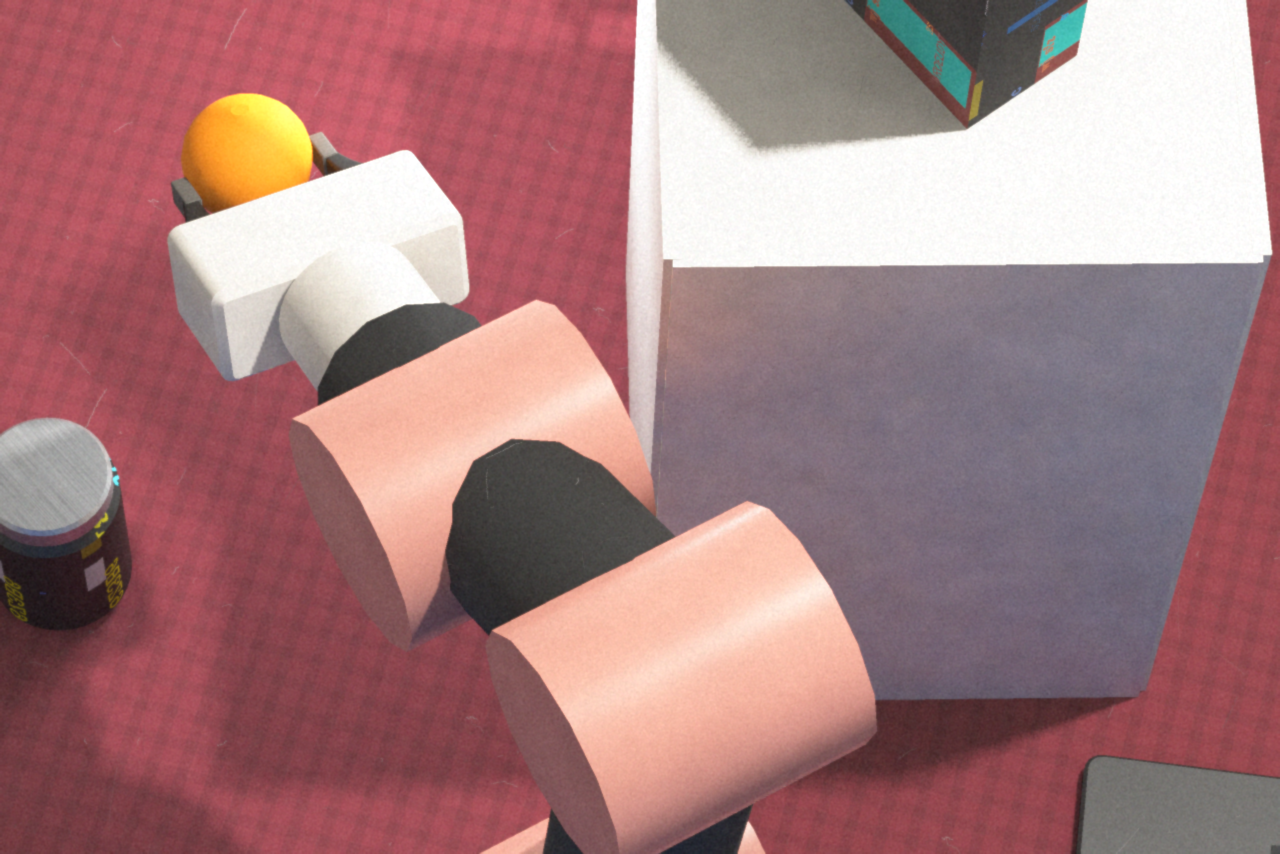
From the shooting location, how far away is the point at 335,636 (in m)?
2.33

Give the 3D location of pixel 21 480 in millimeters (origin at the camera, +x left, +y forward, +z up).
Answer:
(301, 2247, -26)

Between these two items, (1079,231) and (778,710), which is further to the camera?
(1079,231)

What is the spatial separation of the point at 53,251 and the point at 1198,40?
0.71 metres

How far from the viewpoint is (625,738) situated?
1.77 metres

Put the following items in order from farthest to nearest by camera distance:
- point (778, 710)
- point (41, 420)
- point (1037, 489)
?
1. point (41, 420)
2. point (1037, 489)
3. point (778, 710)

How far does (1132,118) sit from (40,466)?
1.943ft

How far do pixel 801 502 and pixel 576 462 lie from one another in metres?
0.27

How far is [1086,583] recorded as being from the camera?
2.21 m

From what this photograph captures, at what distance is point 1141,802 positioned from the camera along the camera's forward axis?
89.99 inches

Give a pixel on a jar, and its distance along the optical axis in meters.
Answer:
(60,526), 2.236 meters

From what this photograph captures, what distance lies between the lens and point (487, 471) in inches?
74.02

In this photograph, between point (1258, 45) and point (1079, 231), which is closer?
point (1079, 231)

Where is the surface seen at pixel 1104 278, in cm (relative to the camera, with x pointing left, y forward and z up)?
(-19.6, 195.4, 6.3)

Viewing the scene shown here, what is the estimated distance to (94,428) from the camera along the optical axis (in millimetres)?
2383

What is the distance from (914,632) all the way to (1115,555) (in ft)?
0.40

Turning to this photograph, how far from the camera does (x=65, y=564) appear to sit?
2.26 m

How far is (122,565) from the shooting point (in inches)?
90.91
